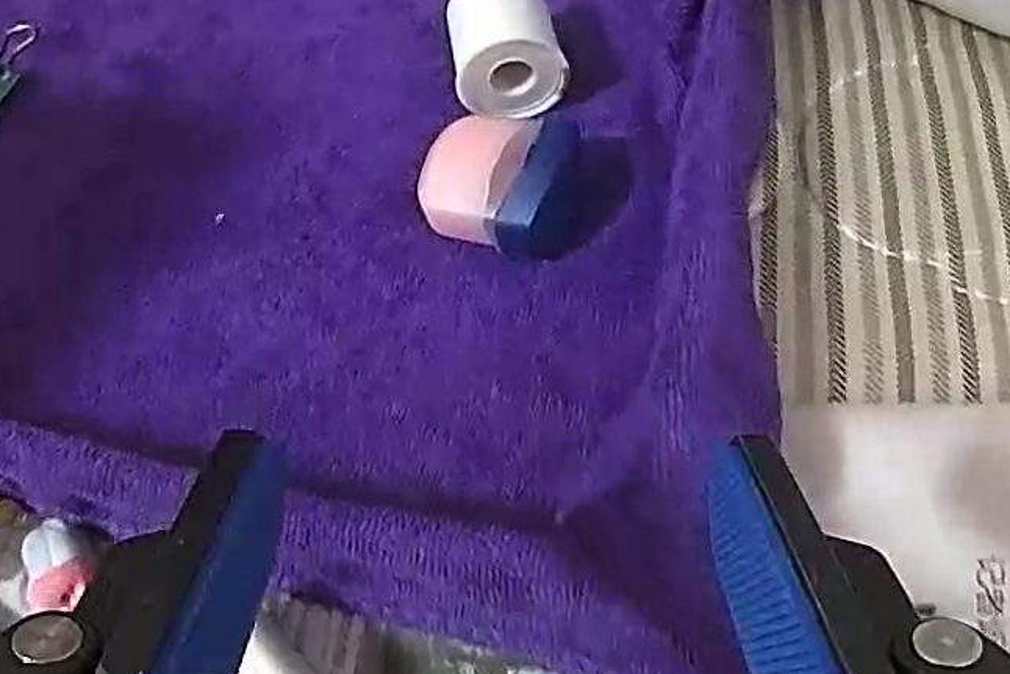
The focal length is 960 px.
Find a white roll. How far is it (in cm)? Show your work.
Position in the image: (507, 58)
Opposite edges: (452, 54), (556, 37)
Span in the image = √((556 − 452)² + (54 − 37)²) = 105 px
Real span ≈ 2.7 cm
Depth = focal length × real span ÷ span in the image = 960 × 2.7 ÷ 105 = 24.7 cm
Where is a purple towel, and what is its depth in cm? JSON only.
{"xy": [185, 241], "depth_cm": 25.5}
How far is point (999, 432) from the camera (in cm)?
18.2
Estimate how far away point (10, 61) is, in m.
0.326
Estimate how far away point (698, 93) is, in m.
0.223
